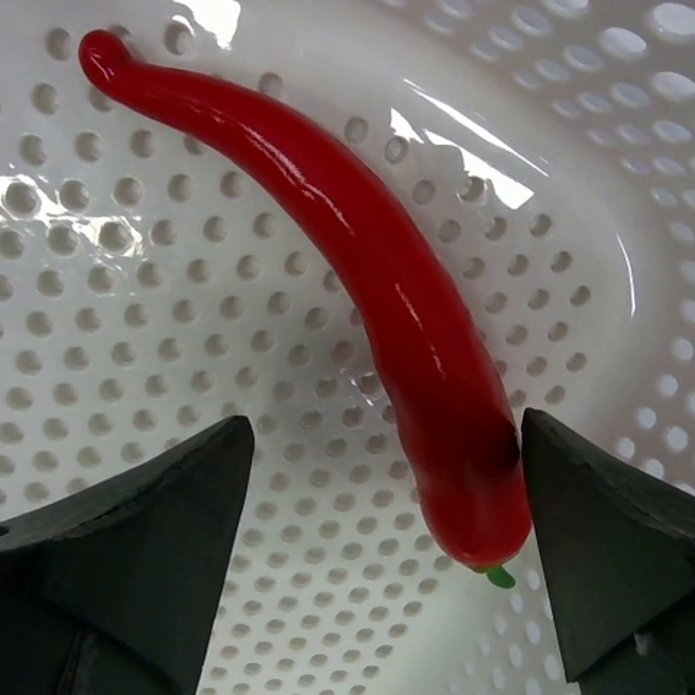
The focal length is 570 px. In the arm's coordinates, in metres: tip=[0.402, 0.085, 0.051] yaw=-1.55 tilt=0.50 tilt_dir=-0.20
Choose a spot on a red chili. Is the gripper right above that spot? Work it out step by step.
Red chili: pixel (439, 375)
Spot straight below the gripper: (379, 395)
Error right in the image ≈ 0.010 m
Error up in the image ≈ 0.022 m
Image right, in the arm's axes = (cos(yaw), sin(yaw)) = (cos(-1.55), sin(-1.55)) = (0.021, -1.000)
Image up, in the arm's axes = (-sin(yaw), cos(yaw)) = (1.000, 0.021)
Move = error right · image right + error up · image up = 0.010 · (0.021, -1.000) + 0.022 · (1.000, 0.021) = (0.022, -0.010) m
New position = tip + move = (0.402, 0.085) + (0.022, -0.010) = (0.424, 0.075) m
Length of the move = √(0.022² + (-0.010)²) = 0.024 m
Lined up (within 0.02 m)? 0.024 ≥ 0.02, so no
